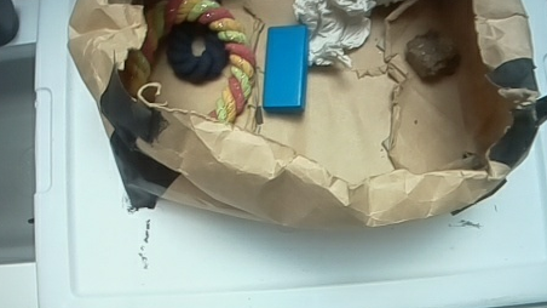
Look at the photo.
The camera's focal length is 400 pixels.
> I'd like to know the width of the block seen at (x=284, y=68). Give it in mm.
30mm
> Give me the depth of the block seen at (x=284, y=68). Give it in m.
0.290m
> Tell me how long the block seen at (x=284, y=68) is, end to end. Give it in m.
0.065m
